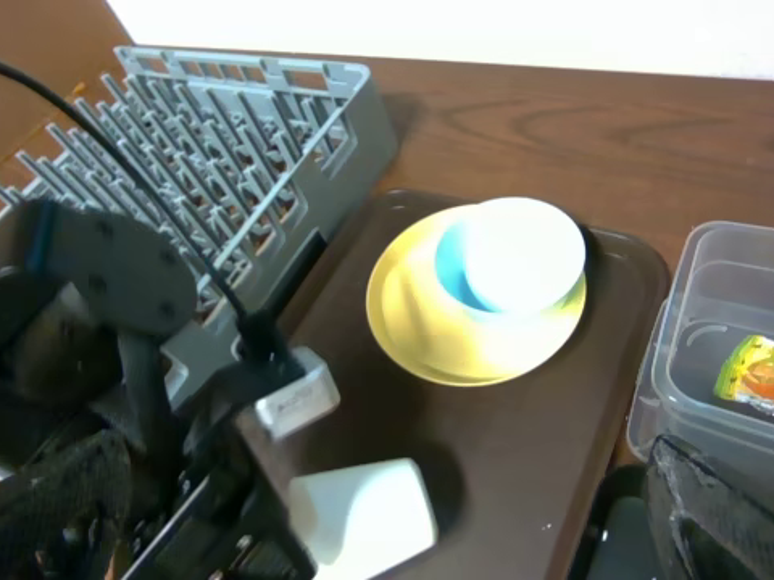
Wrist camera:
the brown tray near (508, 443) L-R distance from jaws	Right: 92 mm.
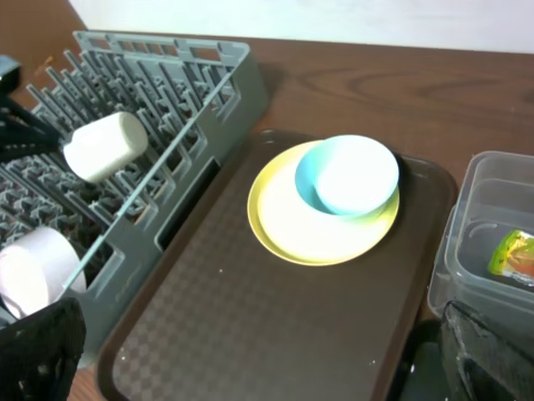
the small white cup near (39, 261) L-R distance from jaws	Left: 243 mm.
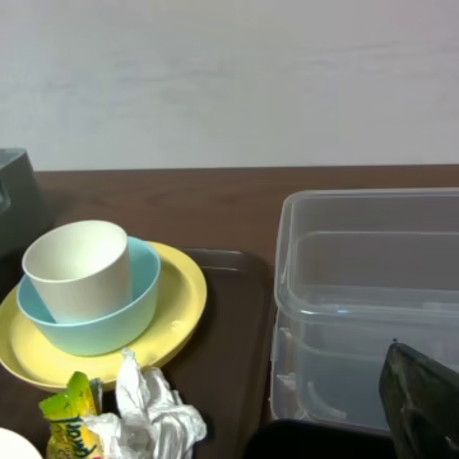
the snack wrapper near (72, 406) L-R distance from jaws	Left: 65 mm.
